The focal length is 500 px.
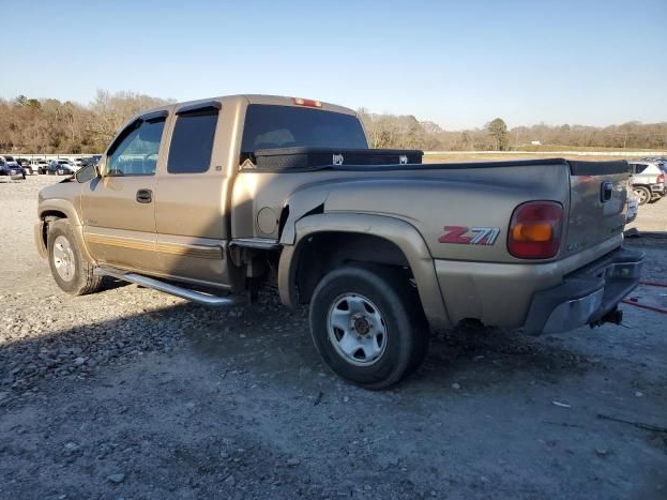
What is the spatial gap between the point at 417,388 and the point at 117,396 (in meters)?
2.04

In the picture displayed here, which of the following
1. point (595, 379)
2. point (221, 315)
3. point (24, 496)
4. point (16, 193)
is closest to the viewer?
point (24, 496)

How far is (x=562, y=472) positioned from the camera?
8.25 ft

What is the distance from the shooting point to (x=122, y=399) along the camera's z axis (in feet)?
10.9

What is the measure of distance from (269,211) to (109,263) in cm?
246

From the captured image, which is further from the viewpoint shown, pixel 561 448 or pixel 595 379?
pixel 595 379

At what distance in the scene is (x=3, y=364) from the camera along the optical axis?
12.6ft

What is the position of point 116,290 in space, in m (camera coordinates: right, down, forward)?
(-2.63, 0.49, 6.05)

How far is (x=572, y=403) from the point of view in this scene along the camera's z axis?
3.23 metres

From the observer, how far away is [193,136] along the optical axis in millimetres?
4357

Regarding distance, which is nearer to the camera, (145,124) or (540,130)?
(145,124)

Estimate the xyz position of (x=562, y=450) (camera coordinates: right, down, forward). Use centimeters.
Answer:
(123, 108, 271)

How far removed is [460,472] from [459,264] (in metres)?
1.09

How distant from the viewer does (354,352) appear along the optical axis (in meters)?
3.40

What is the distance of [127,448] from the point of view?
2.77 m

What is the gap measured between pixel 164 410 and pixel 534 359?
2752 millimetres

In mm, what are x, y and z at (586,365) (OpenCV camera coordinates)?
(1910, 874, 3809)

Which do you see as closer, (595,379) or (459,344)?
(595,379)

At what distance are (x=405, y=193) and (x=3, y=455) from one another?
2.66 meters

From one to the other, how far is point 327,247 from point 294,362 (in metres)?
0.96

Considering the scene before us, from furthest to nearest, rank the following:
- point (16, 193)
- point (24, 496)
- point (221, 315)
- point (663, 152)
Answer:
point (663, 152) > point (16, 193) > point (221, 315) > point (24, 496)

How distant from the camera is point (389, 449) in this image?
9.02ft

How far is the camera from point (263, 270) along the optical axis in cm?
413
